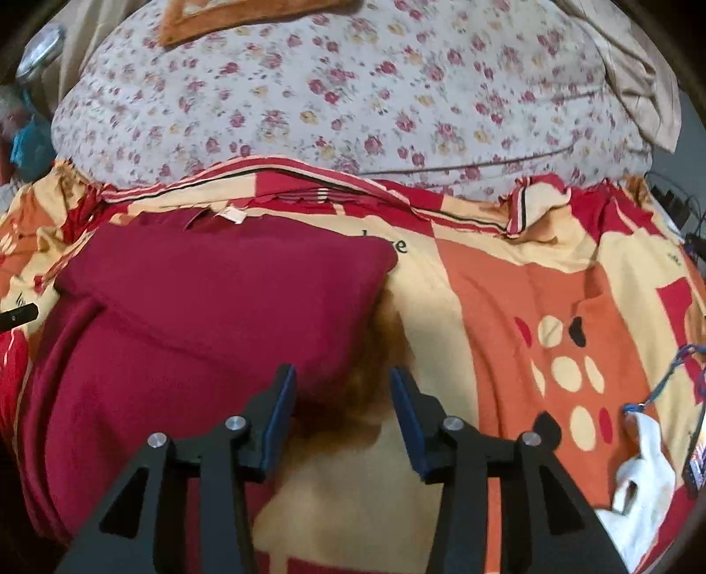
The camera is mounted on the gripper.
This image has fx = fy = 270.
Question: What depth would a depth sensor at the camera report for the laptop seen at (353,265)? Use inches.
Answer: Not found.

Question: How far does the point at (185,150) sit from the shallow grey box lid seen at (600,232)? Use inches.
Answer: Not in the image.

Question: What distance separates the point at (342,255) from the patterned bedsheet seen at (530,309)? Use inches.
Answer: Approximately 7.8 inches.

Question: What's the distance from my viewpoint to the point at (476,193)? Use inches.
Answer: Approximately 13.6 inches.

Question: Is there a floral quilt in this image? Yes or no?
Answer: Yes.

